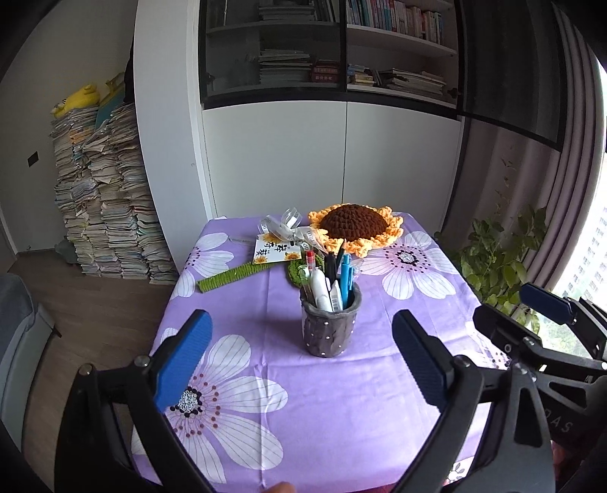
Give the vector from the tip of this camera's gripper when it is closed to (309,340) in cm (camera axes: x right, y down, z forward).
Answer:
(0.6, 8.6, 15.8)

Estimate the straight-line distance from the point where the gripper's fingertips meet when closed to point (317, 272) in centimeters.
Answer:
12.4

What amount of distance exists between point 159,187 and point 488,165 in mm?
1345

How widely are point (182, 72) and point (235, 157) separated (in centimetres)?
39.6

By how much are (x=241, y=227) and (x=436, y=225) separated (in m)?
0.95

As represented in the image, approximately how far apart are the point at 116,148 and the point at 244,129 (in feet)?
2.06

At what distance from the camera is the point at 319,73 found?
0.66 metres

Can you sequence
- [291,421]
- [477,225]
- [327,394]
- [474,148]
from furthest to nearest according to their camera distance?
1. [474,148]
2. [477,225]
3. [327,394]
4. [291,421]

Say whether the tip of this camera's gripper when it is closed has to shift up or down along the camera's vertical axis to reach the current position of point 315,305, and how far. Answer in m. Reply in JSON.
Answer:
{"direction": "down", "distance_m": 0.031}

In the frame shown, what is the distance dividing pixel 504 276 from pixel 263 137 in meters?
0.98

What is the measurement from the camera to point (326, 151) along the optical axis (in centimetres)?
81.5

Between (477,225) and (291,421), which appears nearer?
(291,421)

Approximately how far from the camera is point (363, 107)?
71.7cm

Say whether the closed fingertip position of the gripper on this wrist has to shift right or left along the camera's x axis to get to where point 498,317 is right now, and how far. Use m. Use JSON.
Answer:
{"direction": "right", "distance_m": 0.115}

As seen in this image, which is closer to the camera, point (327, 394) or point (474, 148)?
point (327, 394)

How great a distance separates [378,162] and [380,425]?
2.845 feet

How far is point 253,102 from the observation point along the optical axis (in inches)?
27.35

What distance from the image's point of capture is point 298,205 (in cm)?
94.2

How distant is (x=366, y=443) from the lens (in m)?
0.19

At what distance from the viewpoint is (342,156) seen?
2.721 ft

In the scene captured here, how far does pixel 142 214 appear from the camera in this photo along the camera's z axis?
0.93 m

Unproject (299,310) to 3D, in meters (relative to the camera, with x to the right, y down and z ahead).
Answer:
(-0.009, 0.103, 0.370)

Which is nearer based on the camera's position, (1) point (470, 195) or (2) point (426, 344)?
(2) point (426, 344)

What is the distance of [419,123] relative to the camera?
0.75 m

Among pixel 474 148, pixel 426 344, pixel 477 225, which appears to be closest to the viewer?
pixel 426 344

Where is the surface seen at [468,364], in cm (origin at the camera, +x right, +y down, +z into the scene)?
(6.2, 4.5, 6.4)

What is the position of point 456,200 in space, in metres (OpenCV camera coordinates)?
(0.745, -0.235, 0.952)
